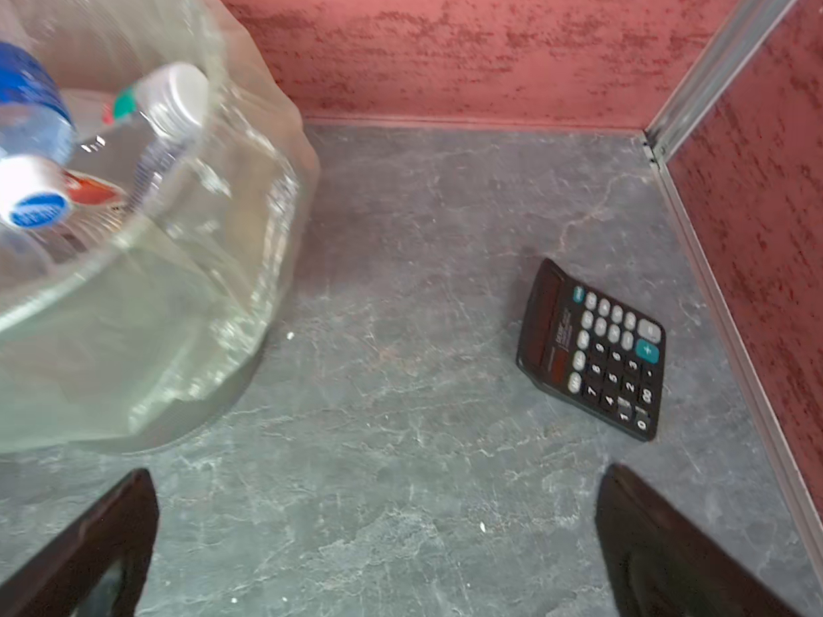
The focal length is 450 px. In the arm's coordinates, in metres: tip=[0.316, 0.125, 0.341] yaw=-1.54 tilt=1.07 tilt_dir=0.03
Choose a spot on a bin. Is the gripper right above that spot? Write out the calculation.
Bin: at (180, 20)
Spot straight below the gripper: (372, 558)
Error right in the picture ≈ -0.118 m
Error up in the picture ≈ 0.247 m
Picture right, in the arm's axes = (cos(yaw), sin(yaw)) = (cos(-1.54), sin(-1.54)) = (0.031, -1.000)
Picture up, in the arm's axes = (-sin(yaw), cos(yaw)) = (1.000, 0.031)
Move = error right * picture right + error up * picture up = -0.118 * (0.031, -1.000) + 0.247 * (1.000, 0.031) = (0.243, 0.126) m
Target = tip + move = (0.316, 0.125) + (0.243, 0.126) = (0.559, 0.251) m
Distance to move = sqrt(0.243^2 + 0.126^2) = 0.274 m
Lined up (within 0.02 m)? 0.274 >= 0.02, so no
